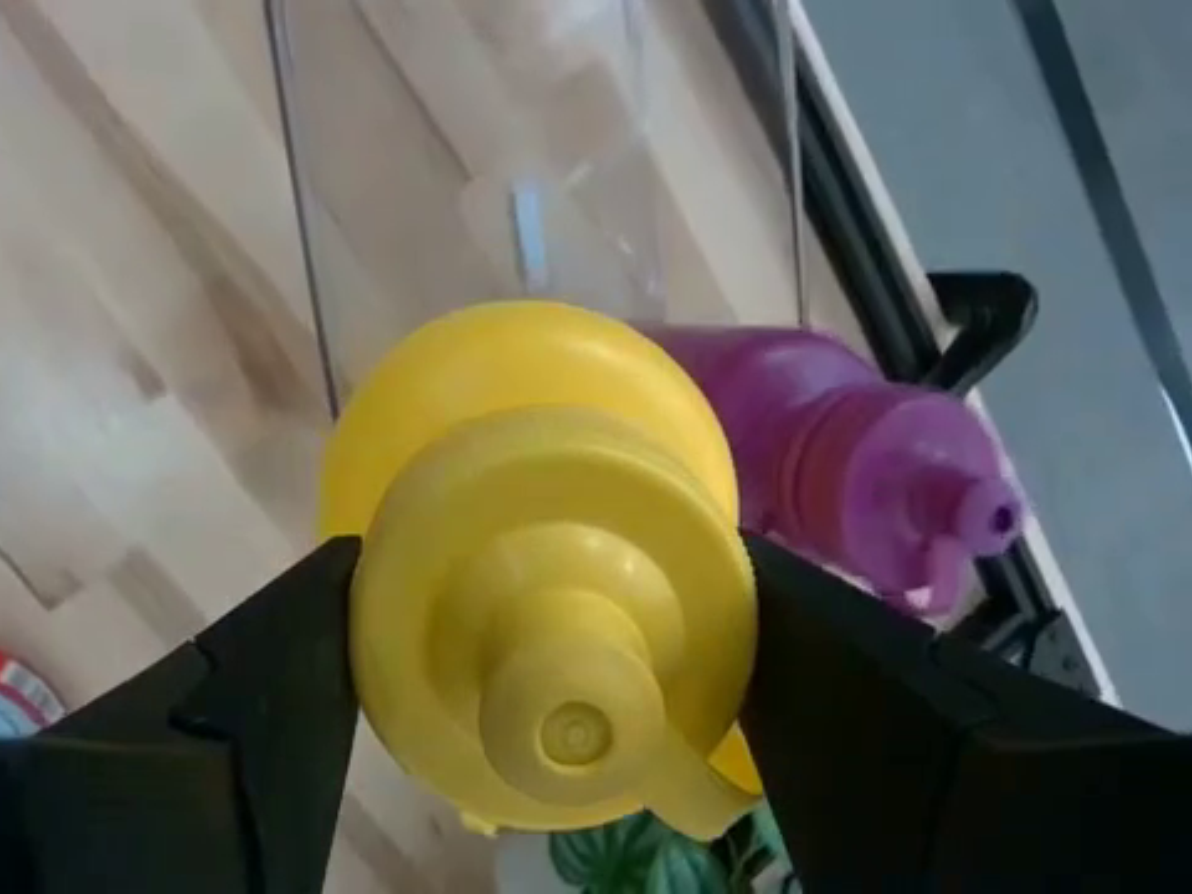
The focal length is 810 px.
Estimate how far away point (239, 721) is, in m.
0.062
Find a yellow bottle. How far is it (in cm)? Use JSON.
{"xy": [530, 487], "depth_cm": 8.5}
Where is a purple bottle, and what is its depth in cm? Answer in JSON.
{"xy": [872, 485], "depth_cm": 18.1}
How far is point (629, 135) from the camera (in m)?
0.343
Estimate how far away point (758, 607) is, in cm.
8.9
